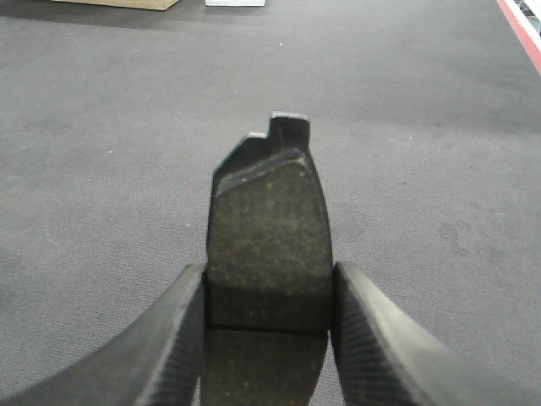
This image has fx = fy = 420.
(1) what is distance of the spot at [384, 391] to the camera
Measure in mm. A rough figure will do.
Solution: ~74mm.
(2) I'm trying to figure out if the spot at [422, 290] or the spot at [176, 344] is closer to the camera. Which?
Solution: The spot at [176, 344].
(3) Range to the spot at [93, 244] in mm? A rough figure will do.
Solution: ~430mm.
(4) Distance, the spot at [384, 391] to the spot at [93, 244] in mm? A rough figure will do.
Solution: ~408mm.
